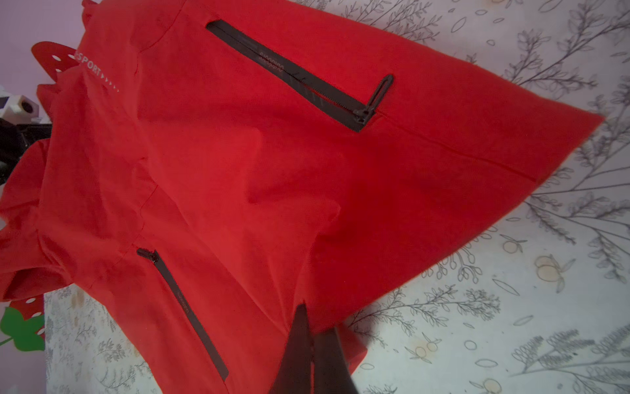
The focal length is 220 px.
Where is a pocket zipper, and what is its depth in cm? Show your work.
Pixel: (152, 256)
Opposite edges: (144, 248), (228, 373)
Size in the image = √((228 − 144)² + (373 − 248)²) = 151 px
Real size ≈ 16.9 cm
Depth = focal length × real size ÷ size in the image = 220 × 16.9 ÷ 151 = 24.6 cm
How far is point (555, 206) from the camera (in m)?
0.126
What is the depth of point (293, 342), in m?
0.073
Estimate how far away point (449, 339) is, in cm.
14.9
